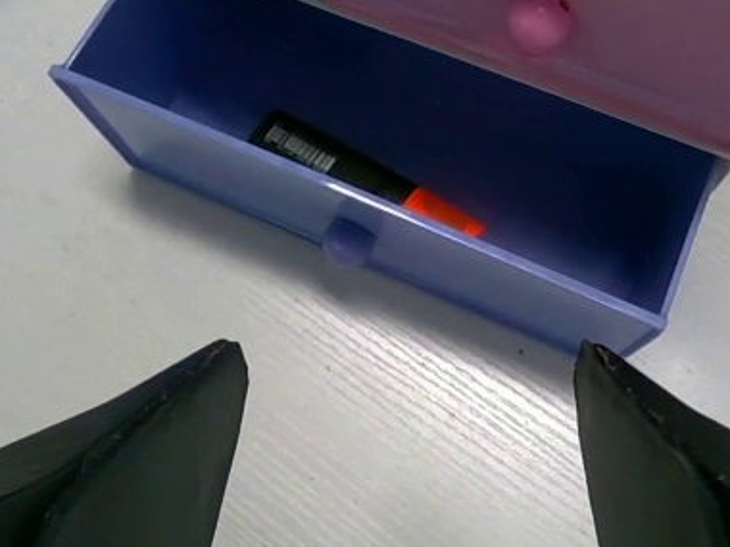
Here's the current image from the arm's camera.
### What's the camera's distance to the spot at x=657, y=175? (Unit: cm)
Approx. 31.4 centimeters

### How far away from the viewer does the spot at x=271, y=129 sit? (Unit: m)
Approx. 0.326 meters

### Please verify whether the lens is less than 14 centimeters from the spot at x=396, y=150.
No

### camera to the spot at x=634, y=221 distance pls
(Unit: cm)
Approx. 31.5 centimeters

